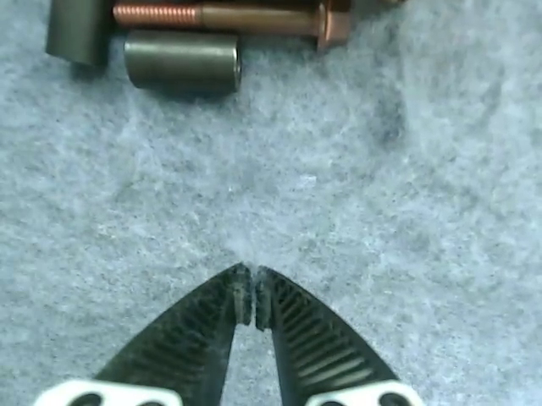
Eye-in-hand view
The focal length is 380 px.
the sleeve at (181, 59) max extent	1.4 inches
the sleeve at (181, 59) breadth	0.9 inches
sensor-to-sleeve at (181, 59) distance	4.7 inches
the loose bolt at (229, 14) camera range	4.7 inches
